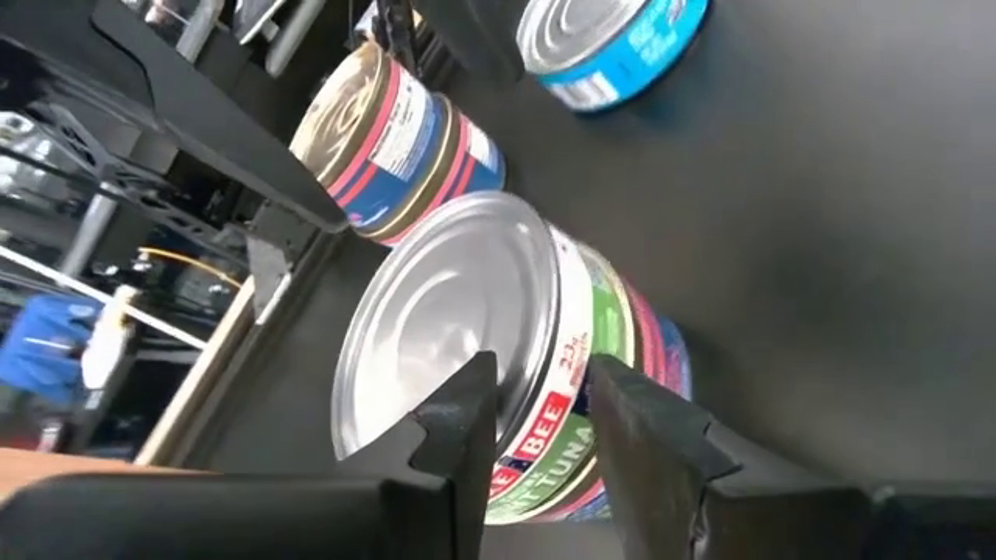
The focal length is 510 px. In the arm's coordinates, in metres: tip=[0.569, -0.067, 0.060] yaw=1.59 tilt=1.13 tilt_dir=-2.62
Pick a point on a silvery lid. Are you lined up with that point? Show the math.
Silvery lid: pixel (466, 336)
Where the gripper would land if lowered vertically: (549, 372)
Offset right in the picture: about -0.018 m
Offset up in the picture: about 0.011 m
Picture right, in the arm's axes = (cos(yaw), sin(yaw)) = (cos(1.59), sin(1.59)) = (-0.019, 1.000)
Picture up, in the arm's axes = (-sin(yaw), cos(yaw)) = (-1.000, -0.019)
Move = offset right * picture right + offset up * picture up = -0.018 * (-0.019, 1.000) + 0.011 * (-1.000, -0.019) = (-0.011, -0.018) m
Goal = tip + move = (0.569, -0.067) + (-0.011, -0.018) = (0.558, -0.085) m
Length of the move = sqrt((-0.011)^2 + (-0.018)^2) = 0.021 m
Lined up (within 0.02 m)? 0.021 >= 0.02, so no
